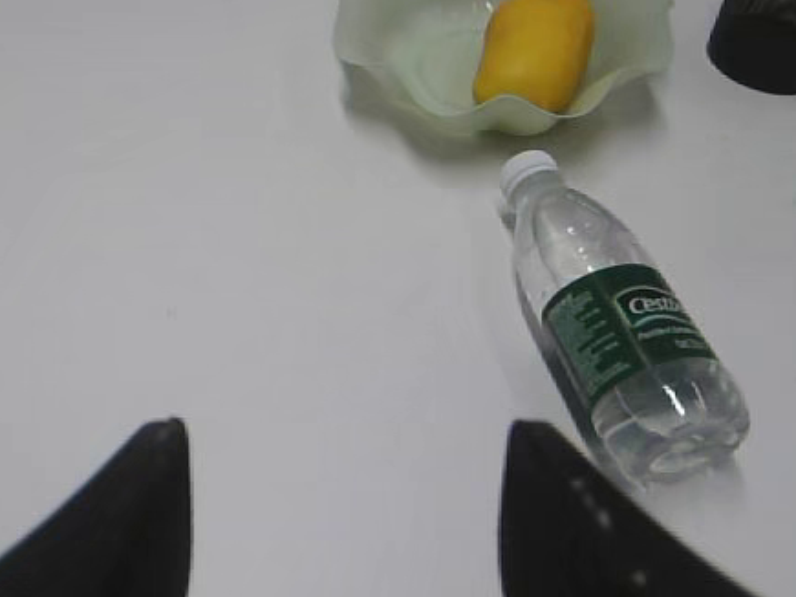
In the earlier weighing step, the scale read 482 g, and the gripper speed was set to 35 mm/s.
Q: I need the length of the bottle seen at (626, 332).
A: 6.9 inches.
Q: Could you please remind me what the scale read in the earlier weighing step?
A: The scale read 482 g.
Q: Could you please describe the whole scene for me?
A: A clear plastic bottle with a green label lies on its side on a white surface. Behind it is a pale, wavy-edged bowl holding a rounded yellow object, and part of a dark object shows in the top right corner. Two dark gripper fingers reach in from the bottom of the view.
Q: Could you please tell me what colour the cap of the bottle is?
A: The cap of the bottle is white.
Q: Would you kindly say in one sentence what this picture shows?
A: The picture shows a gripper's view of a white surface with a plastic bottle lying down near a wavy-edged bowl that has a yellow object in it.
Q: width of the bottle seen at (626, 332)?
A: 2.7 inches.
